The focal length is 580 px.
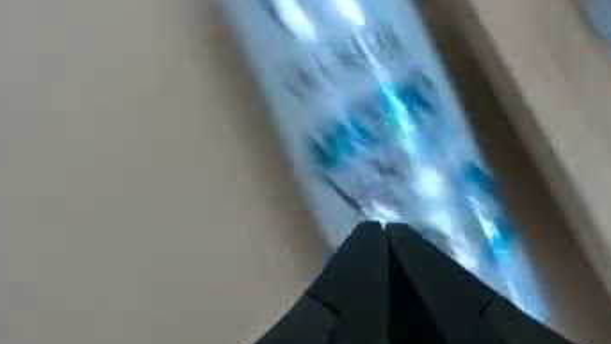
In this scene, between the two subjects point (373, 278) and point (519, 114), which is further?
point (519, 114)

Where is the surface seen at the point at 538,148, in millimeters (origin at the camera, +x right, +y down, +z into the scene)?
(80, -8, 193)

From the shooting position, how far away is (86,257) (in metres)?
0.182

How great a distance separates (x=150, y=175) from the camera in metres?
0.192

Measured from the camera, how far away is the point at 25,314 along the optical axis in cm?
17.5

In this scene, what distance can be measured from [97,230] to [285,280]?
2.51 inches

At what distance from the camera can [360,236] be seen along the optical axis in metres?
0.097

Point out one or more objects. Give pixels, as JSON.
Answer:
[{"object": "fallen can", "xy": [366, 147]}]

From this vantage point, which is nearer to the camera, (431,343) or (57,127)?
(431,343)

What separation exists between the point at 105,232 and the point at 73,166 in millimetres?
23

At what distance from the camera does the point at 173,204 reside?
7.61 inches

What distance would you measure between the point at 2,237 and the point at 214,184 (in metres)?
0.065

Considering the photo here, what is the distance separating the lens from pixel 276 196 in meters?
0.205

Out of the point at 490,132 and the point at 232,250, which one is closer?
the point at 232,250

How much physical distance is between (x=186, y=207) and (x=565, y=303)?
157mm

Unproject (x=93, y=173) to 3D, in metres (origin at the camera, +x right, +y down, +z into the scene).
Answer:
(-0.067, 0.000, 0.187)

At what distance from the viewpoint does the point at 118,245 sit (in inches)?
7.32

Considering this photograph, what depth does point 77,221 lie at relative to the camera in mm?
183
